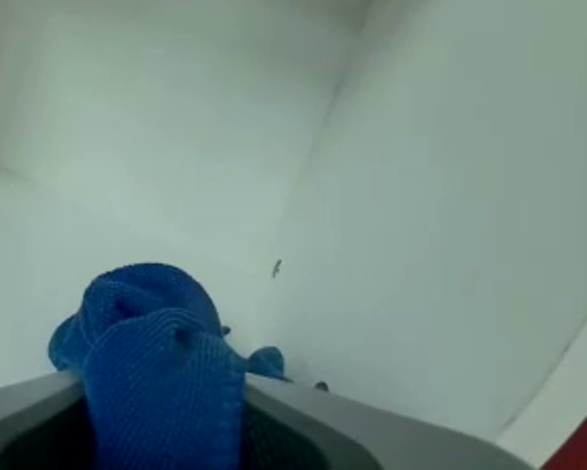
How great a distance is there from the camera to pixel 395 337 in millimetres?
110

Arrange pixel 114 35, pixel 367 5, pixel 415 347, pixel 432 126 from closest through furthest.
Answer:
pixel 415 347, pixel 432 126, pixel 114 35, pixel 367 5

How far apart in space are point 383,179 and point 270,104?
14.6cm

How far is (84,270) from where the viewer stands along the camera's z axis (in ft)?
0.558

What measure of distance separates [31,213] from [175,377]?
0.216 metres

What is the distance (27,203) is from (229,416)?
249mm

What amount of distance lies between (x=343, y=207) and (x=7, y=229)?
0.230 m

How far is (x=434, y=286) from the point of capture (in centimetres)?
10.3

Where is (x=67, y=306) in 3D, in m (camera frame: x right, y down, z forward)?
(-0.121, 0.043, 0.135)

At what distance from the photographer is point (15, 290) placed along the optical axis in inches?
4.62

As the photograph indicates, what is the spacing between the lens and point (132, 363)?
74 mm

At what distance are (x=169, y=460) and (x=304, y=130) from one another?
0.259 metres

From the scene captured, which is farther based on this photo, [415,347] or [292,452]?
[415,347]

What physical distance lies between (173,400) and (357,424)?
1.95 inches

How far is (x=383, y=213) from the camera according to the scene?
148 mm

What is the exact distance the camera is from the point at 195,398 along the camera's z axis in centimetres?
7.7

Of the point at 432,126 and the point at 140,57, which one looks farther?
the point at 140,57

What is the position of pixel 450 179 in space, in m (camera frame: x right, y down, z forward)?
(0.057, -0.019, 0.114)

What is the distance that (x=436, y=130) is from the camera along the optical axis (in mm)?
129

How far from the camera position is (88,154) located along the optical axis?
0.237 meters

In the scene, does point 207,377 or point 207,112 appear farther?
point 207,112

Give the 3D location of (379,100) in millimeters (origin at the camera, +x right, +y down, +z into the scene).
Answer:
(56, -80, 188)

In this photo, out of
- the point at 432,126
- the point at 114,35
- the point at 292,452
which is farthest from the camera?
the point at 114,35
